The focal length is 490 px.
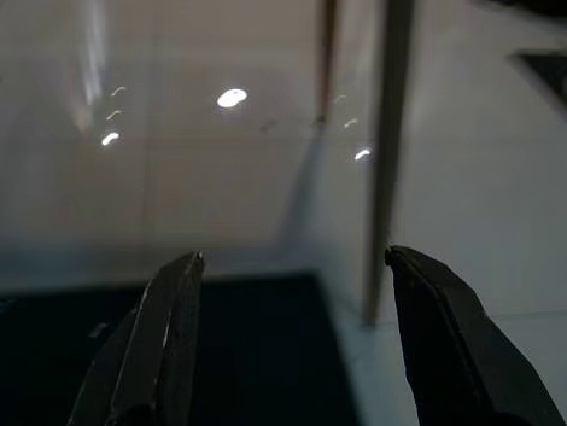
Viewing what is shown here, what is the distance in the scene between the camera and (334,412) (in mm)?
836

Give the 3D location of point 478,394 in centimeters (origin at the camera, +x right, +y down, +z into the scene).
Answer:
(2.8, 2.6, 7.4)

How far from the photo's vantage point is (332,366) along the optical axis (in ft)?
2.908

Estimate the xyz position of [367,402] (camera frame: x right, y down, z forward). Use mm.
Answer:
(141, 319, 853)

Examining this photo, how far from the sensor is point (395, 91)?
0.690 m

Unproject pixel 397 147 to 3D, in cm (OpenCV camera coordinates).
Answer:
(17.2, -10.0, 75.1)

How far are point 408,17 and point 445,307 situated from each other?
24.12 inches

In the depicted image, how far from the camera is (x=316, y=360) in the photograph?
2.925ft

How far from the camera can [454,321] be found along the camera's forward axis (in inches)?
3.30

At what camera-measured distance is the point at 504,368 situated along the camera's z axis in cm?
7.6

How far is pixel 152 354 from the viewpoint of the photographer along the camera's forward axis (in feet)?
0.252

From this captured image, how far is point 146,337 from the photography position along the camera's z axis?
0.261 ft

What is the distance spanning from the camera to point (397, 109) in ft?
2.322
